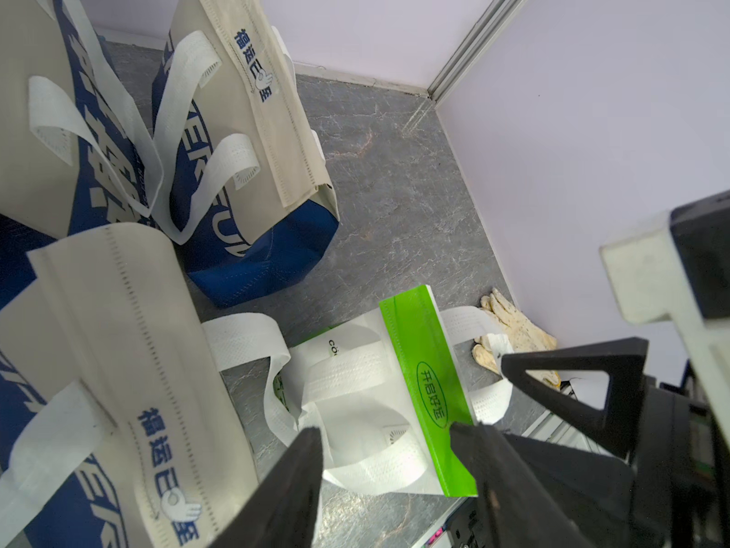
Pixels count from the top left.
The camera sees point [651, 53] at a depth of 43.5 centimetres.
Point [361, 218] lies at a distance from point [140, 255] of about 40.6 centimetres.
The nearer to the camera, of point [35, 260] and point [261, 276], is point [35, 260].
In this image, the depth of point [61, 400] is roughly 13.9 centimetres.
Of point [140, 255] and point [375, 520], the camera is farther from point [375, 520].
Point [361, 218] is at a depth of 52.4 centimetres.
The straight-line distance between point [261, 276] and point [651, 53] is 65.6 centimetres.
